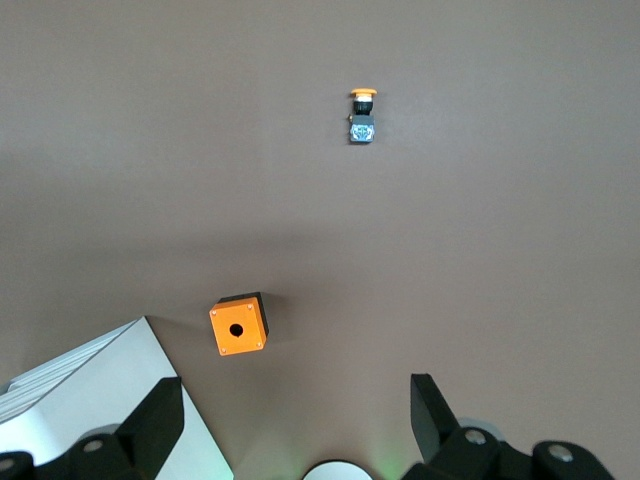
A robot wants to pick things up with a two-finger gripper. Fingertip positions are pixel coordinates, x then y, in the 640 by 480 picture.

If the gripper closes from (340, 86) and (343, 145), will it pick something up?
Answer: No

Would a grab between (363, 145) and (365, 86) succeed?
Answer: Yes

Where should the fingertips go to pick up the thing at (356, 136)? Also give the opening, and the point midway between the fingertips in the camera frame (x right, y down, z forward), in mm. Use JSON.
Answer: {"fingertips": [[345, 115], [378, 117]], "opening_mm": 51, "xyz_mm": [61, -192, 595]}

